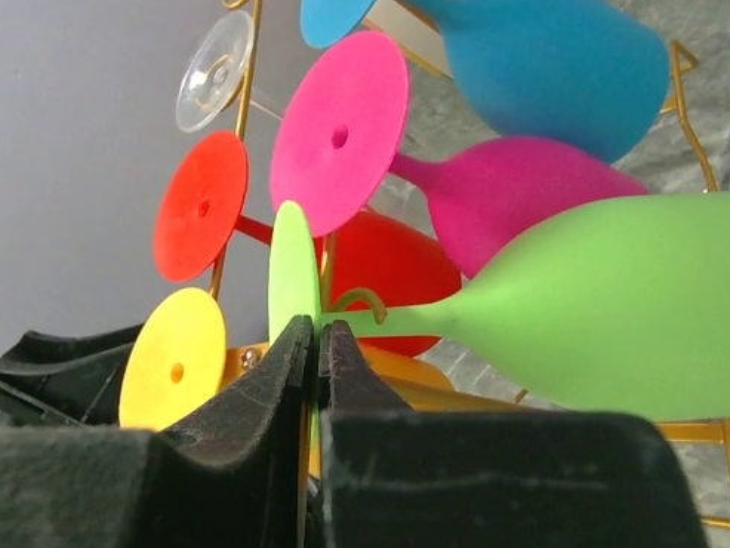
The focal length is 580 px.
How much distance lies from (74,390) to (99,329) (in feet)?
1.230

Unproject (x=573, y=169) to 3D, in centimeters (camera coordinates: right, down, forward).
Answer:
(8.5, -4.3, 23.8)

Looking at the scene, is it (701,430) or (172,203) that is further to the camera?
(701,430)

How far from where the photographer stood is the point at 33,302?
2.295 ft

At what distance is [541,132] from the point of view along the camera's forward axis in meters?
0.274

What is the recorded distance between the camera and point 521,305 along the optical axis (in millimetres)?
181

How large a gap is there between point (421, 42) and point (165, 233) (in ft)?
1.095

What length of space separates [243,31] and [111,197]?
491 millimetres

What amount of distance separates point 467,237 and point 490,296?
0.061 m

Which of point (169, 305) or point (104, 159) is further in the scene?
point (104, 159)

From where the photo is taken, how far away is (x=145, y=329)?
0.267 metres

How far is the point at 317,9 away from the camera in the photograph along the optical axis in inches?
9.63

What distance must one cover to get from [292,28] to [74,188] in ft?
1.113

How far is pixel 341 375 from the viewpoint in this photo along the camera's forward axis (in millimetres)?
102

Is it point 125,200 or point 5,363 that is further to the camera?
point 125,200

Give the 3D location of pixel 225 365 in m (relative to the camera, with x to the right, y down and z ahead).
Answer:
(-0.053, 0.035, 0.222)

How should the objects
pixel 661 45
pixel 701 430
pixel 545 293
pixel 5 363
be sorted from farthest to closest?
pixel 5 363
pixel 701 430
pixel 661 45
pixel 545 293

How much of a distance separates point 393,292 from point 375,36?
161mm

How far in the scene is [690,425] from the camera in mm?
369

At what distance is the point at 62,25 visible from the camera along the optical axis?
0.613 metres

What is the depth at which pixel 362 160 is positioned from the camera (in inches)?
7.28

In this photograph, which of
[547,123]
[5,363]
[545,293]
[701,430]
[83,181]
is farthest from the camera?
[83,181]

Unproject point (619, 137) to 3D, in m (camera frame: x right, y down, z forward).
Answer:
(0.123, -0.066, 0.282)
